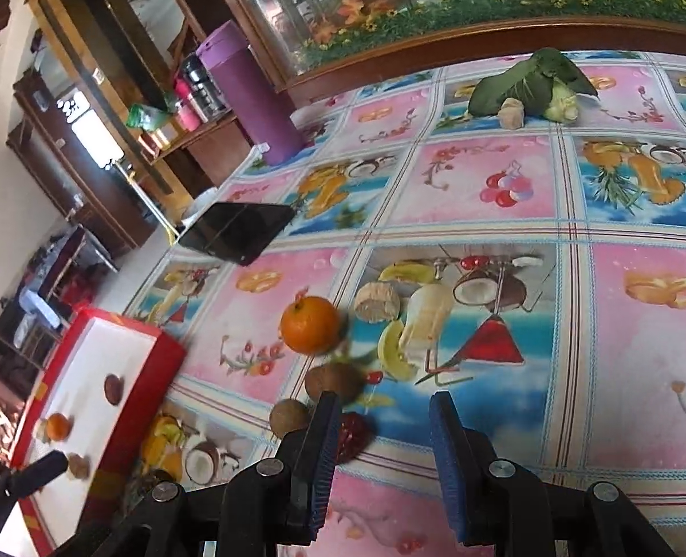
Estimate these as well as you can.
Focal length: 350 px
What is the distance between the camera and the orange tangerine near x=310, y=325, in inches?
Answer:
It's roughly 7.6 inches from the lens.
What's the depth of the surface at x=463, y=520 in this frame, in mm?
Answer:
It's roughly 60 millimetres from the lens.
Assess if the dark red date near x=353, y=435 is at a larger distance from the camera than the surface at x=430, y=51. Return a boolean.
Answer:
False
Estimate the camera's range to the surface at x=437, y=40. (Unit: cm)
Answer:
It's 92.7 centimetres away.
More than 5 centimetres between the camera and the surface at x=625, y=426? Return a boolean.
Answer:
True
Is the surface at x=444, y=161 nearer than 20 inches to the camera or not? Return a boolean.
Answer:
True
